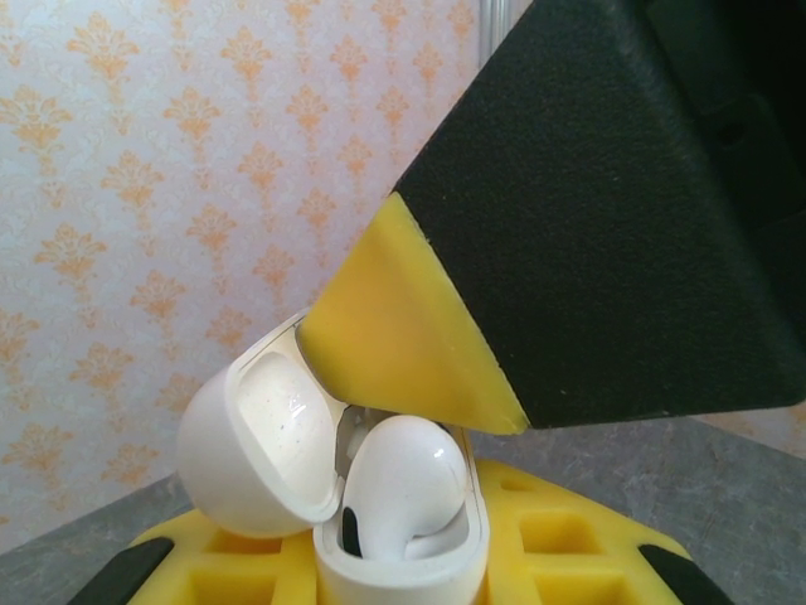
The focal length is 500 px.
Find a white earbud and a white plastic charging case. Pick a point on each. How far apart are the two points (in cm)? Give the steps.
White earbud: at (407, 484), depth ≈ 5.7 cm
White plastic charging case: at (267, 441), depth ≈ 5.6 cm
Difference across the image ≈ 1.7 cm
Depth difference = 5.7 - 5.6 = 0.1 cm
Straight-line distance = √(difference across the image² + depth difference²) = √(1.7² + 0.1²) = 1.7 cm
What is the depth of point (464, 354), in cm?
6.2
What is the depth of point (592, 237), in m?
0.06
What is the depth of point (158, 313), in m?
0.55
